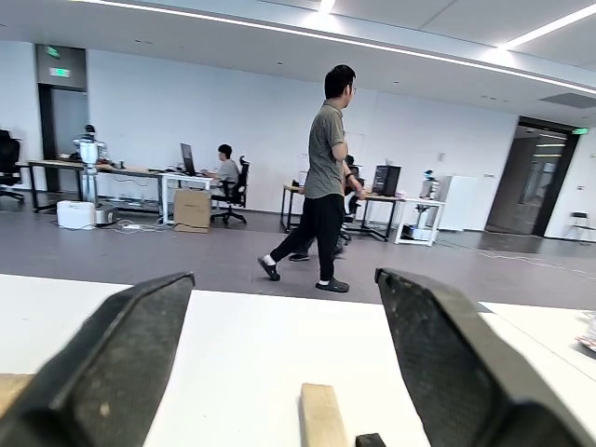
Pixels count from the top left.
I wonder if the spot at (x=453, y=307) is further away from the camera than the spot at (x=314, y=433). nope
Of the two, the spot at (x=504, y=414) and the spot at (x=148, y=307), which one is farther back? the spot at (x=148, y=307)
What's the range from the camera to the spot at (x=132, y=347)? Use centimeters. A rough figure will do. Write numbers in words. six centimetres
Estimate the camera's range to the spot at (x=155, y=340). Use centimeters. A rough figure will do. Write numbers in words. seven centimetres
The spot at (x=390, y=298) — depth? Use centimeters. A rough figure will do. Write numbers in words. nine centimetres
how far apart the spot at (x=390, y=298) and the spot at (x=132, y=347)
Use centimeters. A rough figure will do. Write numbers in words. seven centimetres
